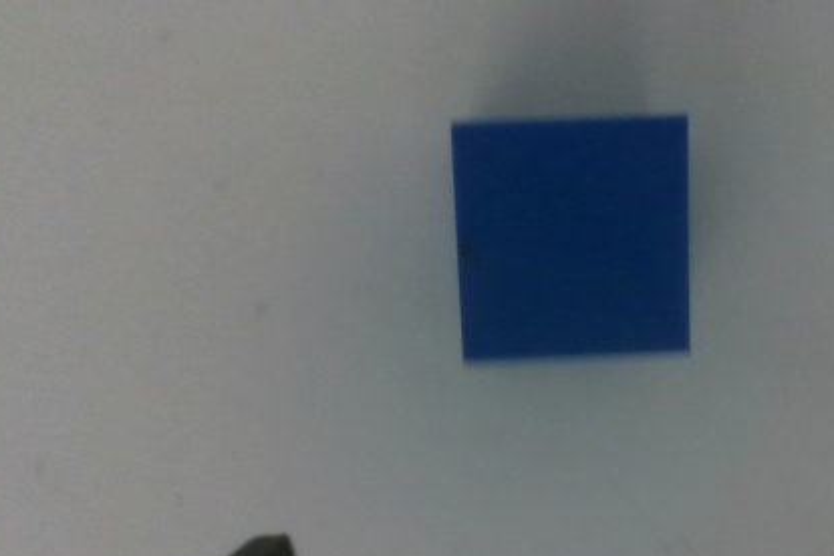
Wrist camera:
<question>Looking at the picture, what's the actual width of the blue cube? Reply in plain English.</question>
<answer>That'd be about 4.8 centimeters.</answer>
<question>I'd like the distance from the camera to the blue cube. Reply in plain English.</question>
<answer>Around 19.2 centimeters.</answer>
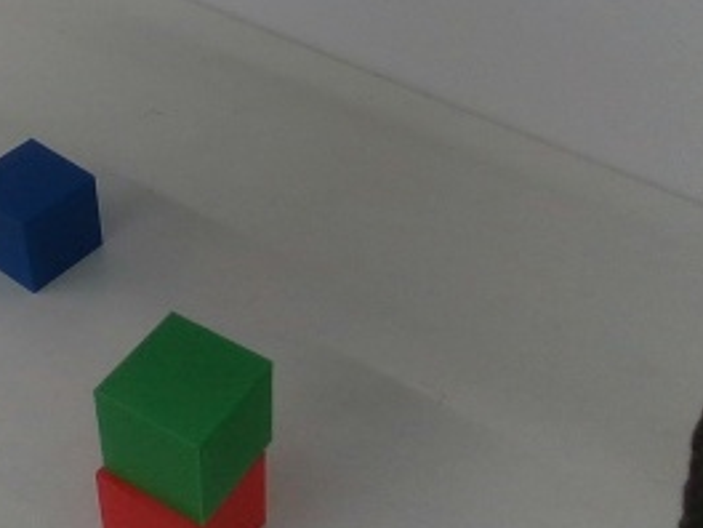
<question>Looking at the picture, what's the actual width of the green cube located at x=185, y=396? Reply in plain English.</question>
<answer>That'd be about 6.8 centimeters.</answer>
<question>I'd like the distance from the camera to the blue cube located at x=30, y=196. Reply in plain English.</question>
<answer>Around 60.9 centimeters.</answer>
